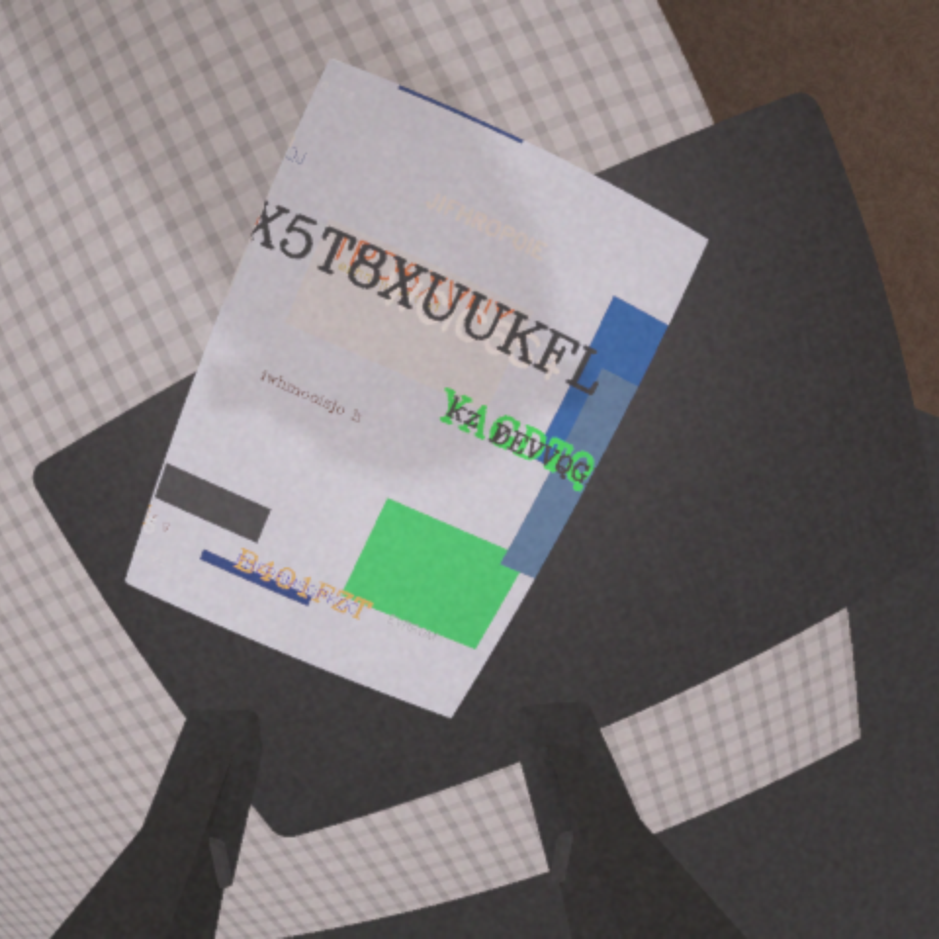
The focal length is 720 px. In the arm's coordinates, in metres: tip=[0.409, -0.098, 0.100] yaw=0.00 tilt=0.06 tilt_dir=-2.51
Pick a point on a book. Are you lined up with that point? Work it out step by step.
Book: pixel (405, 390)
Where the gripper would land: (404, 434)
Offset right in the picture: about 0.000 m
Offset up in the picture: about 0.017 m
Picture right, in the arm's axes = (cos(yaw), sin(yaw)) = (cos(0.00), sin(0.00)) = (1.000, 0.000)
Picture up, in the arm's axes = (-sin(yaw), cos(yaw)) = (0.000, 1.000)
Move = offset right * picture right + offset up * picture up = 0.000 * (1.000, 0.000) + 0.017 * (0.000, 1.000) = (0.000, 0.017) m
New position = tip + move = (0.409, -0.098) + (0.000, 0.017) = (0.409, -0.081) m
Length of the move = sqrt(0.000^2 + 0.017^2) = 0.017 m
Lined up (within 0.02 m)? 0.017 < 0.02, so yes
